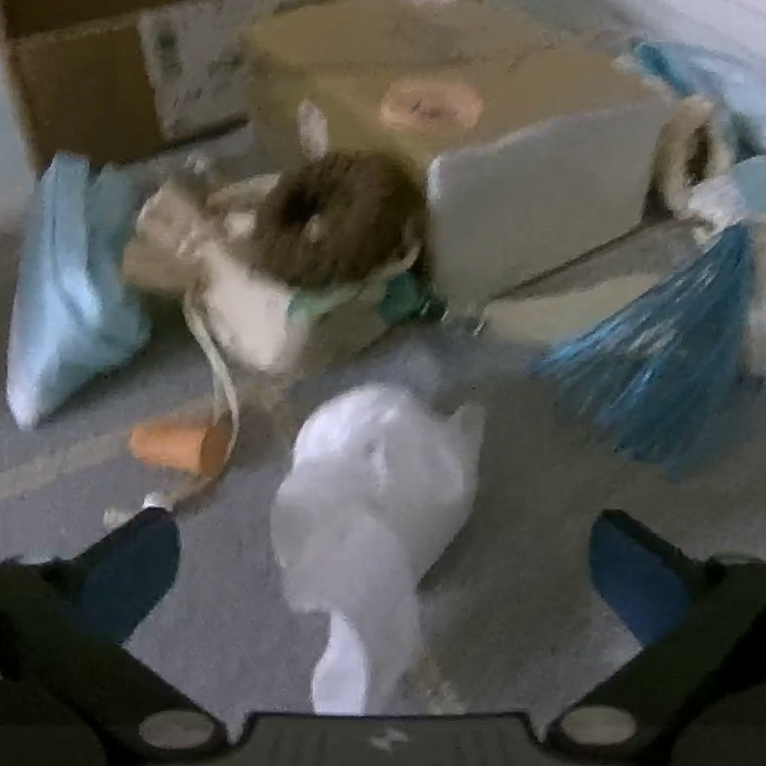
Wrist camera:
Would you mind estimating how wide the crumpled white plastic bag is? Round it. Answer in a sentence. If it isn't there, say not visible.

The crumpled white plastic bag is roughly 4 cm across.

Point to a blue packet, then give the depth in centimeters. If it isn't there, say not visible.

(x=69, y=290), 18 cm

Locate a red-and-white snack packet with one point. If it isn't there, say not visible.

not visible

Locate an orange cone with one point. If it isn't there, say not visible.

(x=180, y=444)

